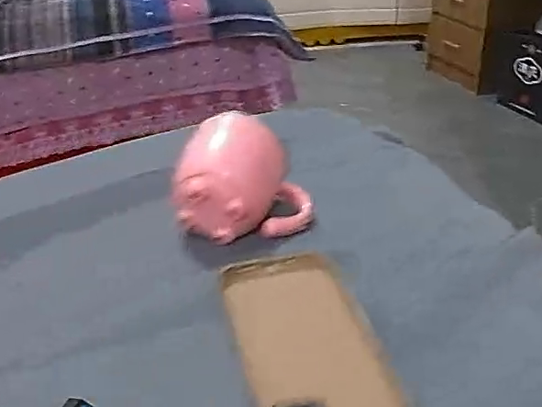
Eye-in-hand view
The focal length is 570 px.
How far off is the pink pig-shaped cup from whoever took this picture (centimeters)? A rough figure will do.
38 centimetres.
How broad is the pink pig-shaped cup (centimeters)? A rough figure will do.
9 centimetres.
